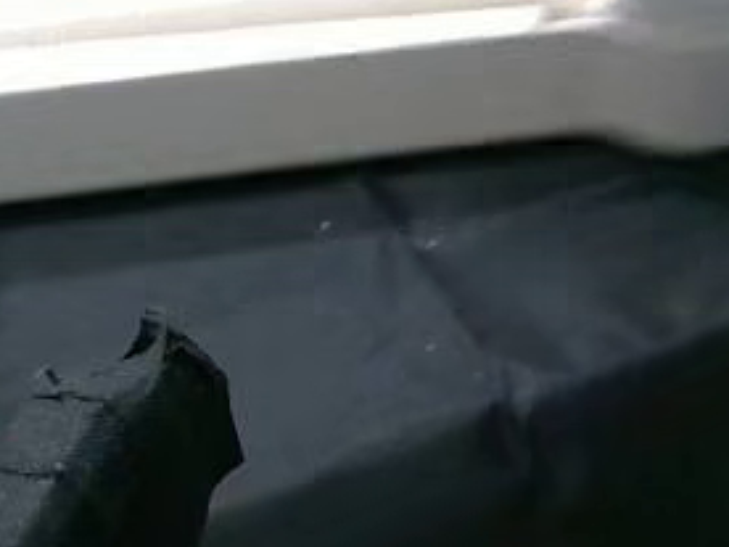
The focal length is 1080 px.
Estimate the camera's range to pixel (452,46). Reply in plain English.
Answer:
It's about 290 mm away.
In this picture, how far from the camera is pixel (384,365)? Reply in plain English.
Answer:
Around 238 mm.
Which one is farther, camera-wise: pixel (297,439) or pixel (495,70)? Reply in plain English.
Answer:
Pixel (495,70) is further away.
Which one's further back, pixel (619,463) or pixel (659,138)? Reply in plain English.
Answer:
It would be pixel (659,138).
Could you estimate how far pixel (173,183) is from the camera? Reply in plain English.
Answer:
About 312 mm from the camera.
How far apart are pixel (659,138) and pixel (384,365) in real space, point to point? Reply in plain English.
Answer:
Looks like 106 mm.
